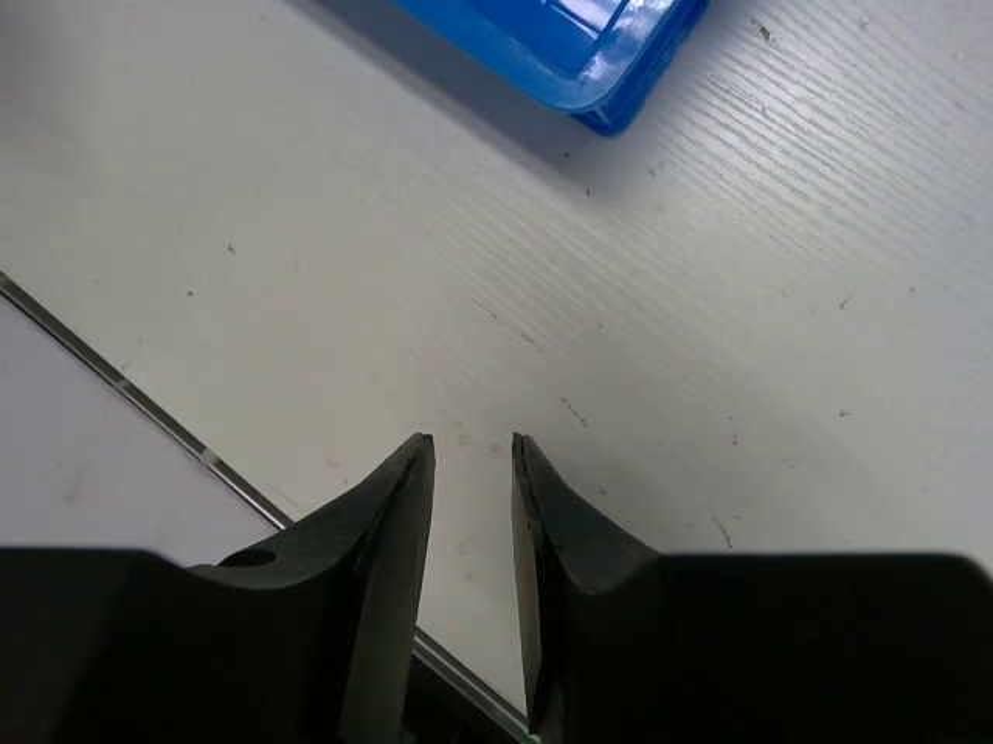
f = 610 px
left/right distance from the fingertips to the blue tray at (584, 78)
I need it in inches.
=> 1.1 in right
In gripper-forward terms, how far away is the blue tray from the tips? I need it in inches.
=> 2.7 in
